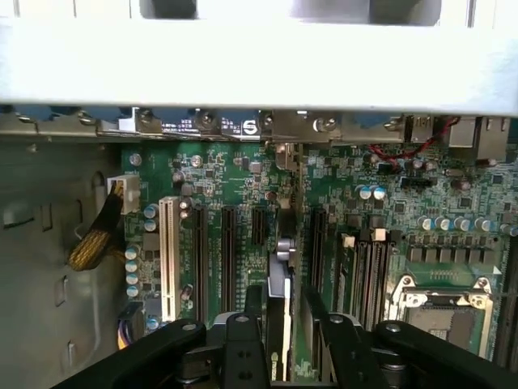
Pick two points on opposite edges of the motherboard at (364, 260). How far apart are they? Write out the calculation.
True size: about 27.1 cm
Edge pixels: (126, 259), (506, 262)
Size in pixels = sqrt((506 - 126)^2 + (262 - 259)^2) = 380 px
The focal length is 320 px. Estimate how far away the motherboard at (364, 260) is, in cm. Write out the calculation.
Depth = focal length * true size / size in pixels = 320 * 27.1 / 380 = 22.8 cm
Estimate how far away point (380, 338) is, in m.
0.098
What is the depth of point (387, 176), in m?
0.218
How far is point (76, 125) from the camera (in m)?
0.106
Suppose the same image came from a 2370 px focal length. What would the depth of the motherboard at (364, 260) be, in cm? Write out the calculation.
Depth = focal length * true size / size in pixels = 2370 * 27.1 / 380 = 169.0 cm
